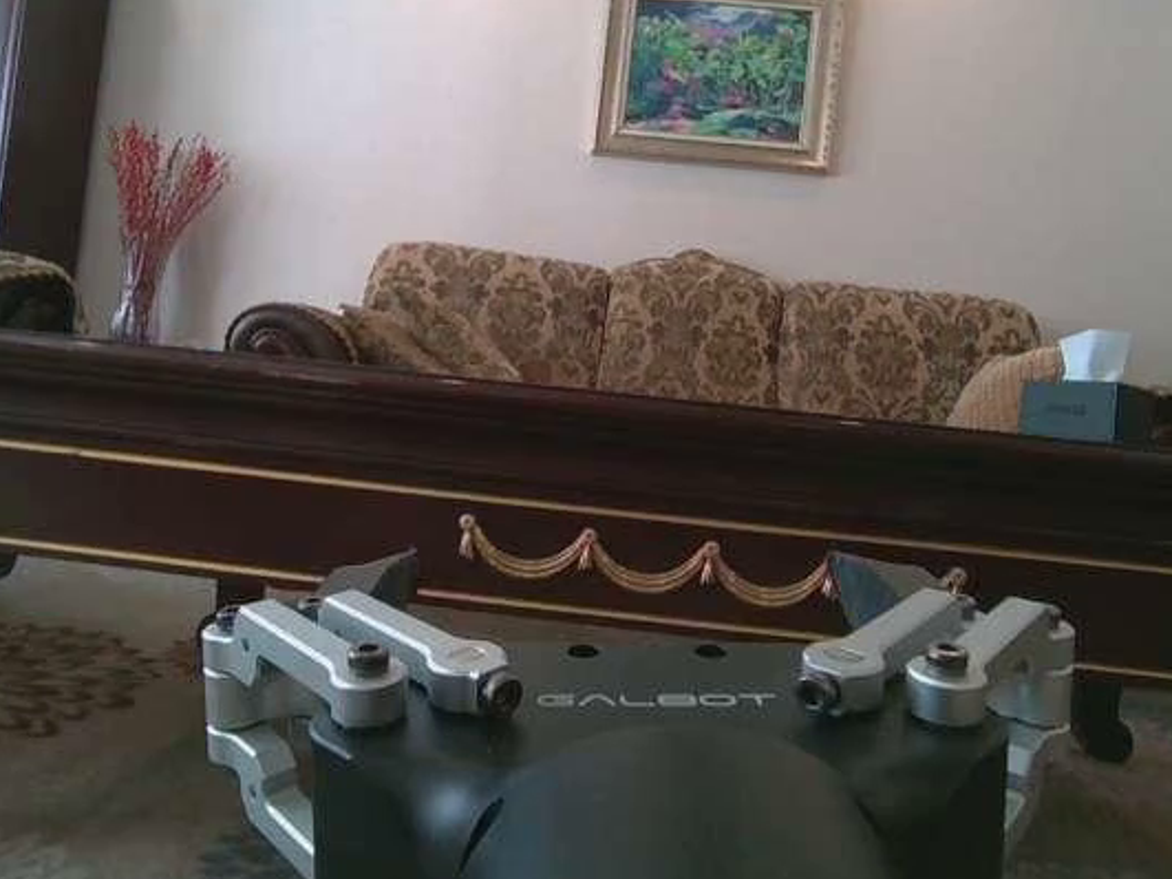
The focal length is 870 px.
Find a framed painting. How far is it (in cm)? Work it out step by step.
Location: (718, 60)
Endpoints: (605, 58), (838, 80)
Span in the image = √((838 - 605)² + (80 - 58)²) = 234 px
True span ≈ 77.9 cm
Distance = focal length · true span / span in the image = 870 · 77.9 / 234 = 289.6 cm
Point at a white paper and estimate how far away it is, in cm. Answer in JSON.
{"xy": [1095, 354], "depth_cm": 111.5}
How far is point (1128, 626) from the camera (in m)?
0.74
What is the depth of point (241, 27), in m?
3.01
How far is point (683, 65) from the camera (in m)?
2.90
